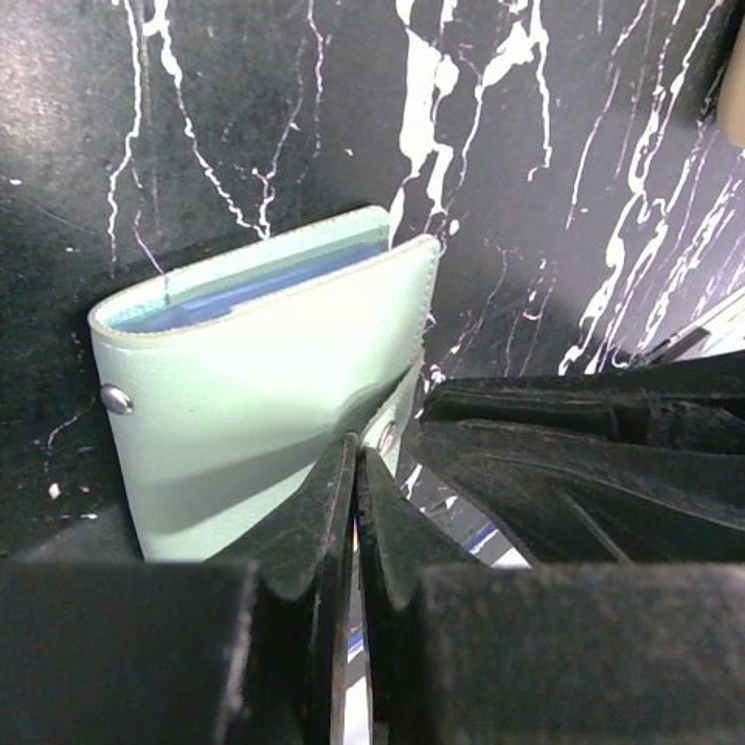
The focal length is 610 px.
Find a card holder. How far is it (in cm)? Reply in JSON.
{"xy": [228, 396], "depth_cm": 11.7}
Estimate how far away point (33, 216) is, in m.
0.092
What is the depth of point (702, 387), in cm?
13.1
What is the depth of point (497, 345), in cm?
23.4
